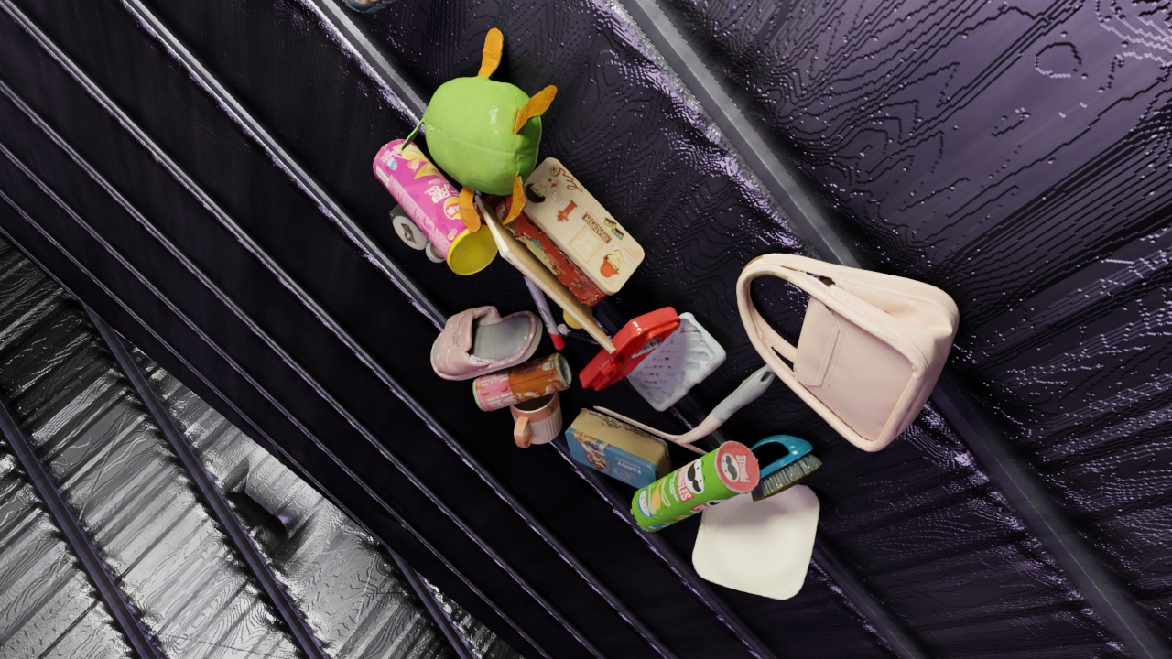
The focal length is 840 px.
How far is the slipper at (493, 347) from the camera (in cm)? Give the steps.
Edges: (430, 356), (541, 322)
Real size parallel to the image plane ≈ 18.2 cm
Apparent size = √((541 - 430)² + (356 - 322)²) = 116 px
Depth = focal length × real size / apparent size = 840 × 18.2 / 116 = 131.8 cm
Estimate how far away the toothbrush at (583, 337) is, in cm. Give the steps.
Edges: (556, 325), (597, 344)
Real size parallel to the image plane ≈ 6.2 cm
Apparent size = √((597 - 556)² + (344 - 325)²) = 45 px
Depth = focal length × real size / apparent size = 840 × 6.2 / 45 = 115.7 cm
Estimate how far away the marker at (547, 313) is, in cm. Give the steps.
Edges: (528, 277), (561, 350)
Real size parallel to the image plane ≈ 11.7 cm
Apparent size = √((561 - 528)² + (350 - 277)²) = 80 px
Depth = focal length × real size / apparent size = 840 × 11.7 / 80 = 122.8 cm
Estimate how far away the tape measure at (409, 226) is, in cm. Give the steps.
Edges: (390, 210), (423, 249)
Real size parallel to the image plane ≈ 7.6 cm
Apparent size = √((423 - 390)² + (249 - 210)²) = 51 px
Depth = focal length × real size / apparent size = 840 × 7.6 / 51 = 125.2 cm
